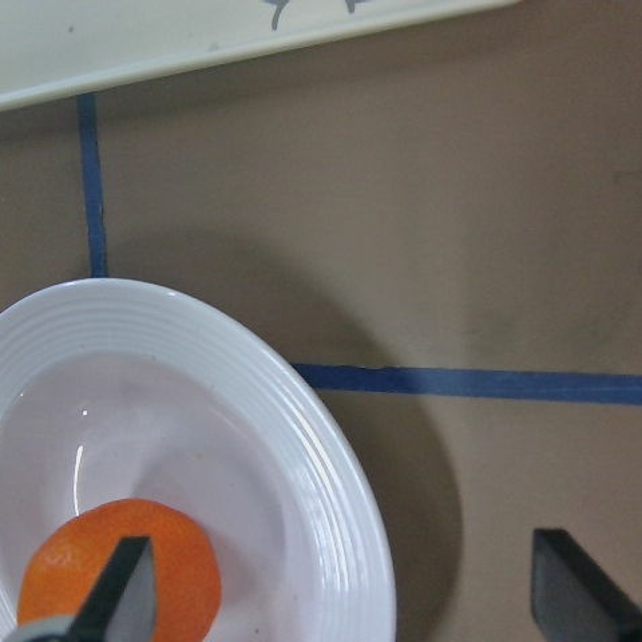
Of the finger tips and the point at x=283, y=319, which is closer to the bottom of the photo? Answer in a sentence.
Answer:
The finger tips are closer to the bottom edge than the point at x=283, y=319.
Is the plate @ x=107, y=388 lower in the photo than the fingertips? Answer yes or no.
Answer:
No.
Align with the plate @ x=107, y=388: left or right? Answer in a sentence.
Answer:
With the gripper as reference, the plate @ x=107, y=388 sits to the left.
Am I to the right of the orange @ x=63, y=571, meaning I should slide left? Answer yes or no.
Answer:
yes
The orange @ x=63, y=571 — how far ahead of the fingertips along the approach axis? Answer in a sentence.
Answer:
The fingertips would come level with the orange @ x=63, y=571 after a forward move of 5.8 cm.
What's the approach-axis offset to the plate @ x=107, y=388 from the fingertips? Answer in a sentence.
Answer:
The approach depth from the fingertips to the plate @ x=107, y=388 is about 10.6 cm.
